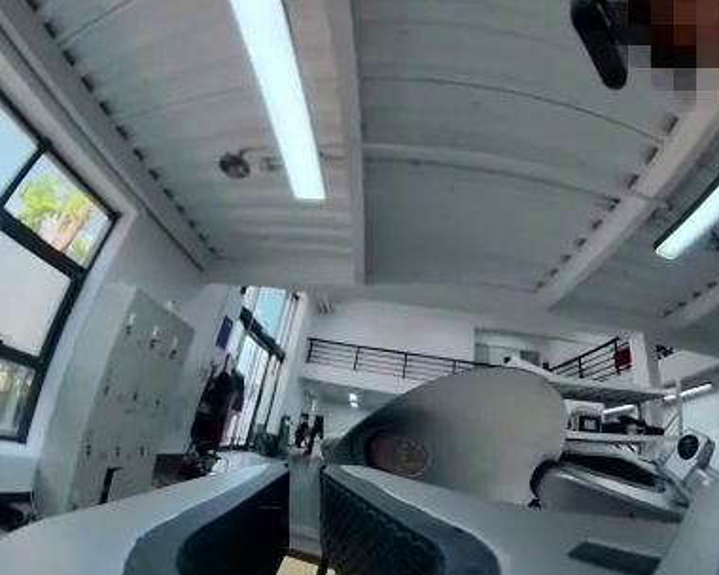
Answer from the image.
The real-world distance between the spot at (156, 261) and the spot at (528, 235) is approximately 3.30 m.
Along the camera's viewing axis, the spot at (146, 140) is 1.72 m out.
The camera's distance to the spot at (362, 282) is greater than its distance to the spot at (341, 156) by 1.03 m.
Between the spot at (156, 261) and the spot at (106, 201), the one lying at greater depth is the spot at (156, 261).
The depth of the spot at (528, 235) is 2.25 m.
